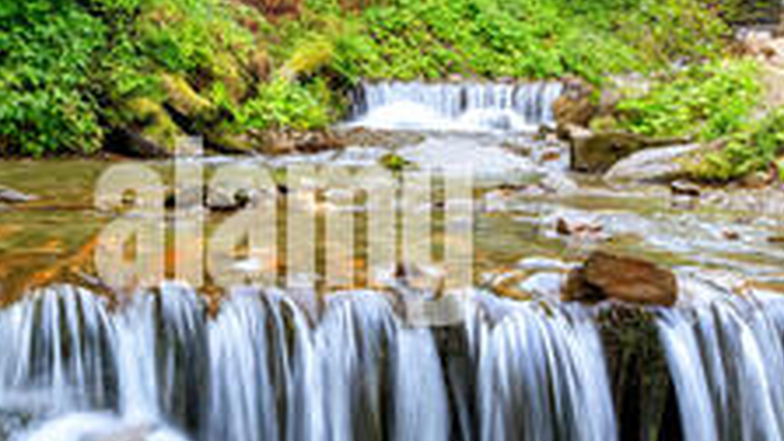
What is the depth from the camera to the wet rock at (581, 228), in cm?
497.7
